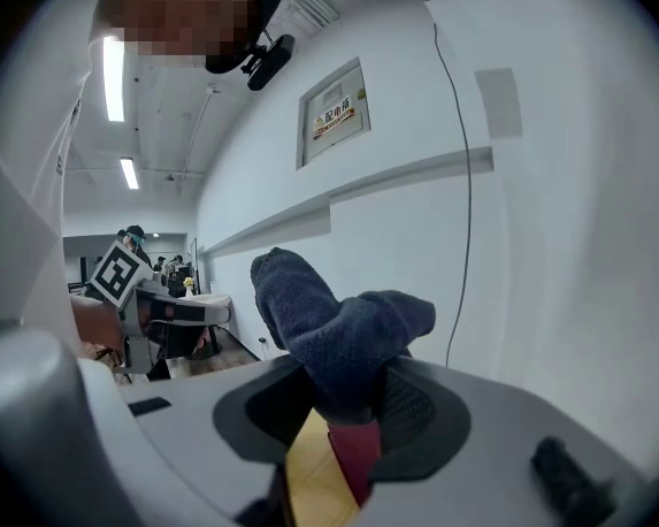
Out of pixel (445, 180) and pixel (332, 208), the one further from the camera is pixel (332, 208).
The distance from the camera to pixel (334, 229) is 80 cm.
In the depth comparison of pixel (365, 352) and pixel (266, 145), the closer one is pixel (365, 352).
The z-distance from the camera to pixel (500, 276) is 37 cm.
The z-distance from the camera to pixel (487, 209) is 39 cm.
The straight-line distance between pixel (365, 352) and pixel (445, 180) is 61 cm.
